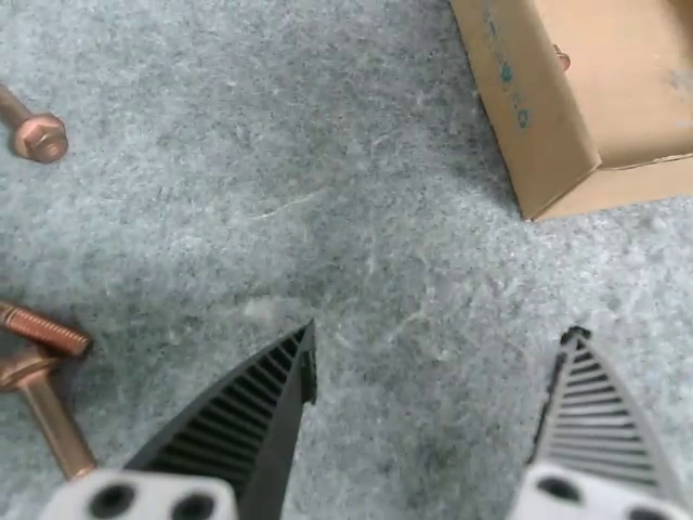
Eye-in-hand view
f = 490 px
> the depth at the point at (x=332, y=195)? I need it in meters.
Roughly 0.212m.
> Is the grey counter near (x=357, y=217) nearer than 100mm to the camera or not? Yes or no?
No
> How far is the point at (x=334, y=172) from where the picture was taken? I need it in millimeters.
Maybe 215mm.
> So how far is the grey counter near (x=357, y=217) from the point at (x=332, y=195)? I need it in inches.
Close to 0.6in.
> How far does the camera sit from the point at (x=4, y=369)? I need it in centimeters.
Its depth is about 16.2cm.
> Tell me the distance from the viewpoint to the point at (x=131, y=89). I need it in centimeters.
It's 21.6cm away.
